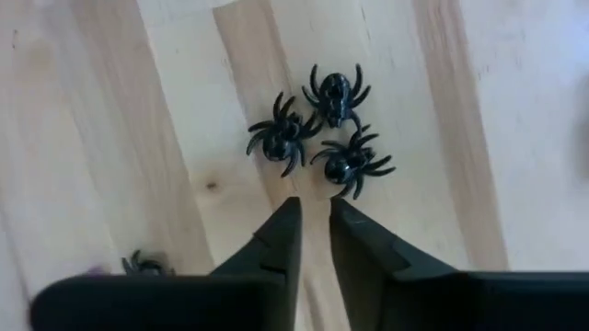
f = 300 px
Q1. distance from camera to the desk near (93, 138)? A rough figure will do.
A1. It's roughly 13 cm from the lens.

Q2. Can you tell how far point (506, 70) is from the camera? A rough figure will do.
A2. Depth: 13 cm.

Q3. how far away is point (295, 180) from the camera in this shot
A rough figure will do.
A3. 13 cm from the camera.

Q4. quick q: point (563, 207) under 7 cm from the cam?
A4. nope

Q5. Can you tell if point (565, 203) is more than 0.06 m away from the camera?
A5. yep

